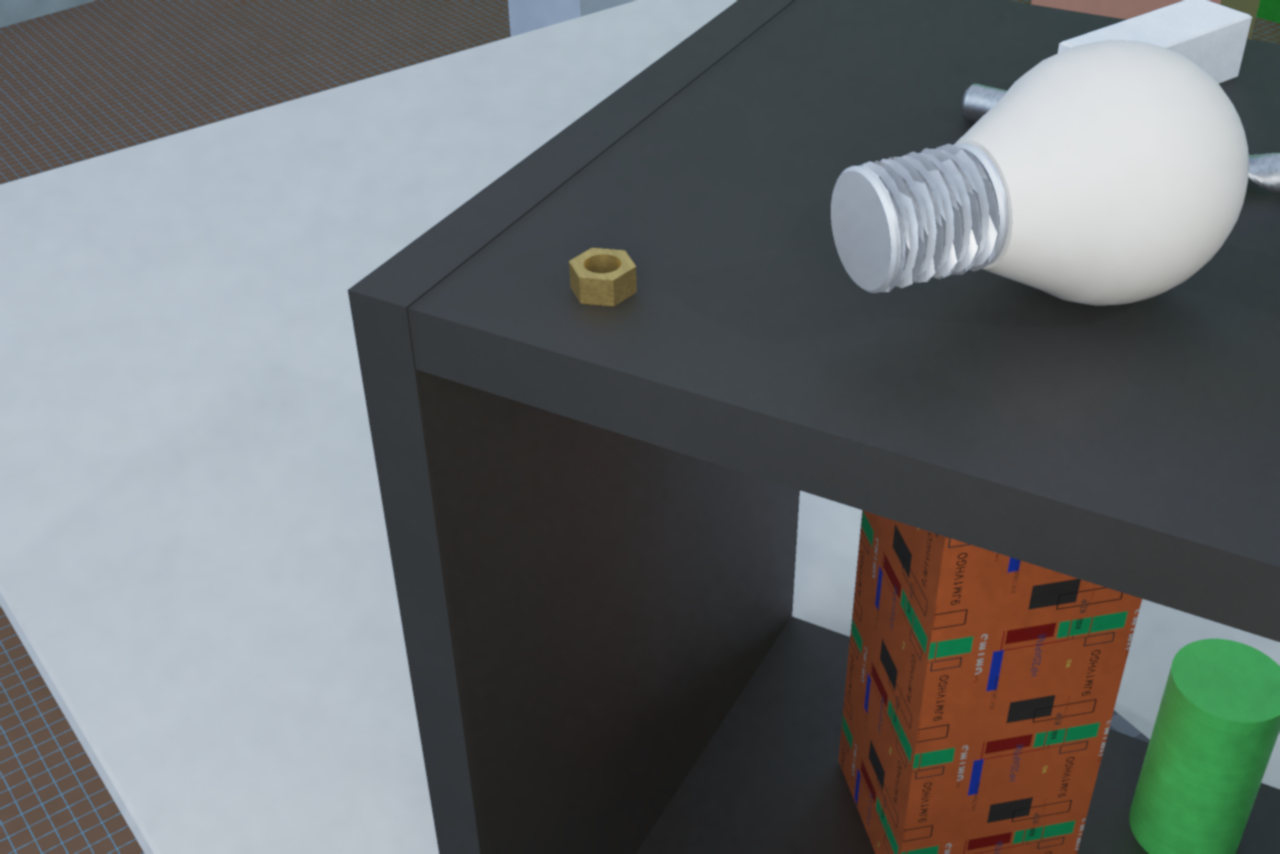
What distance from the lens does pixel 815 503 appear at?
740 mm

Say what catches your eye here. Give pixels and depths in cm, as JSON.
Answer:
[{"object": "bulb", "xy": [1061, 184], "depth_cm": 27.4}, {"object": "cylinder", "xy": [1207, 749], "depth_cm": 50.2}]

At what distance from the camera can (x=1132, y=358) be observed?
0.29 metres

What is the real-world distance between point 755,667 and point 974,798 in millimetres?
139

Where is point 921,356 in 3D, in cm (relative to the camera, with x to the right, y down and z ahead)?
(5.7, -1.4, 29.4)

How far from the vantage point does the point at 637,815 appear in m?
0.54

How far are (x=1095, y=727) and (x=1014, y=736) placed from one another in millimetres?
30

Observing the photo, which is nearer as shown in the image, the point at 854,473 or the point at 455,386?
the point at 854,473

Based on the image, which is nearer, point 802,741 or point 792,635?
point 802,741

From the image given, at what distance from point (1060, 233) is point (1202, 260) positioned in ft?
0.11

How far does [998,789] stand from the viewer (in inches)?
19.79

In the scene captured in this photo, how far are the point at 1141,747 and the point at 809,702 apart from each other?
13.5 cm

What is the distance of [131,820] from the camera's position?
59.9 cm

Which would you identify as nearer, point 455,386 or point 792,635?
point 455,386

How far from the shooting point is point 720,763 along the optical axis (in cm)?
58.4

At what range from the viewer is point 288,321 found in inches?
35.05

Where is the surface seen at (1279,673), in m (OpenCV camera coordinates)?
(0.225, 0.087, 0.507)

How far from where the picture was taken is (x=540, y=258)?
328 mm
